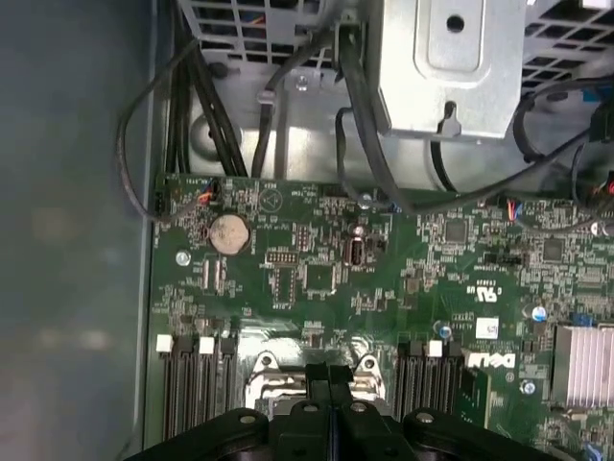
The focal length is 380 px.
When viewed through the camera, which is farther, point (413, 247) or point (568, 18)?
point (413, 247)

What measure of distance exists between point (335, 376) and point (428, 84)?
4.27 inches

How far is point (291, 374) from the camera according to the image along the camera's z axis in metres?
0.202

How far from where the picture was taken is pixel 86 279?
13.8 cm

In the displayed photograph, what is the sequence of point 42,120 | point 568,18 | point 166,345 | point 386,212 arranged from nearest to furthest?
point 42,120 → point 568,18 → point 166,345 → point 386,212

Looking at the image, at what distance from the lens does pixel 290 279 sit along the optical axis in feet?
0.675

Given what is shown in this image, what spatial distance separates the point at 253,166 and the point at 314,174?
3.5cm

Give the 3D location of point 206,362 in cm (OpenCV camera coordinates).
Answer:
(-5.3, 6.7, 20.0)

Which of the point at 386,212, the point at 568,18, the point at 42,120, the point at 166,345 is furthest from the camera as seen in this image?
the point at 386,212

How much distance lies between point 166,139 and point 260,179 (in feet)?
0.197

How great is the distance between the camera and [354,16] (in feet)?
0.484

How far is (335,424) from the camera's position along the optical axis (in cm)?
11.5

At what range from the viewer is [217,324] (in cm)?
20.3

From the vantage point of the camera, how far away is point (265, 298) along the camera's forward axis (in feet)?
0.672

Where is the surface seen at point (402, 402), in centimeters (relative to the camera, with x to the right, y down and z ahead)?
(5.3, 9.3, 21.0)

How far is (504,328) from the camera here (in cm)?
21.5

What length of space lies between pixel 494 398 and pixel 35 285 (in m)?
0.229

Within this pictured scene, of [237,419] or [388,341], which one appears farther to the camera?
[388,341]

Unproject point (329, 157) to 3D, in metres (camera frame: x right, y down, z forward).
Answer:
(0.013, -0.045, 0.219)

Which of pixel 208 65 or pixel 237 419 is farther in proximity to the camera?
pixel 208 65

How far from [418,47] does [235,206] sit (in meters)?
0.118

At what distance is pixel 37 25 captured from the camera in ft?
0.341
